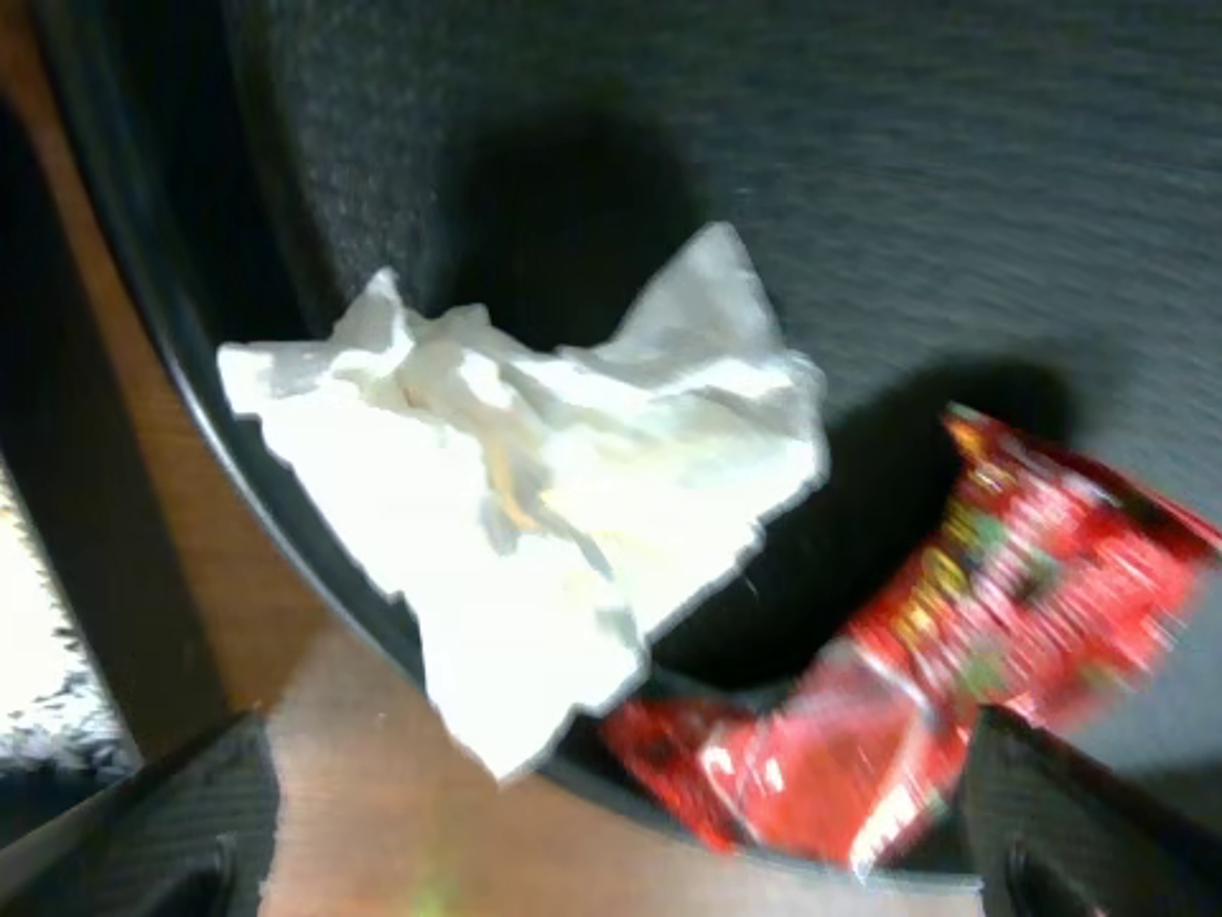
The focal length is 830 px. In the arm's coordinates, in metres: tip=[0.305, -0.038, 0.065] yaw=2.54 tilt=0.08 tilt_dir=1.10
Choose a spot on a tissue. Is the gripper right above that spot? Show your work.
Tissue: at (642, 449)
Going straight down, the gripper lands at: (625, 428)
Error right in the image ~ 0.003 m
Error up in the image ~ 0.014 m (measured in the arm's xy plane; from this camera angle, the point appears below the landing spot)
Image right, in the arm's axes = (cos(yaw), sin(yaw)) = (cos(2.54), sin(2.54)) = (-0.824, 0.566)
Image up, in the arm's axes = (-sin(yaw), cos(yaw)) = (-0.566, -0.824)
Move = error right * image right + error up * image up = 0.003 * (-0.824, 0.566) + 0.014 * (-0.566, -0.824) = (-0.010, -0.010) m
Goal = tip + move = (0.305, -0.038) + (-0.010, -0.010) = (0.295, -0.048) m
Distance to move = sqrt((-0.010)**2 + (-0.010)**2) = 0.014 m
Lined up (within 0.02 m)? 0.014 < 0.02, so yes
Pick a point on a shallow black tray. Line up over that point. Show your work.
Shallow black tray: at (1078, 205)
Going straight down, the gripper lands at: (625, 428)
Error right in the image ~ 0.077 m
Error up in the image ~ 0.045 m
Image right, in the arm's axes = (cos(yaw), sin(yaw)) = (cos(2.54), sin(2.54)) = (-0.824, 0.566)
Image up, in the arm's axes = (-sin(yaw), cos(yaw)) = (-0.566, -0.824)
Move = error right * image right + error up * image up = 0.077 * (-0.824, 0.566) + 0.045 * (-0.566, -0.824) = (-0.089, 0.007) m
Goal = tip + move = (0.305, -0.038) + (-0.089, 0.007) = (0.216, -0.031) m
Distance to move = sqrt((-0.089)**2 + 0.007**2) = 0.089 m
Lined up to begin with (within 0.02 m)? 0.089 >= 0.02, so no
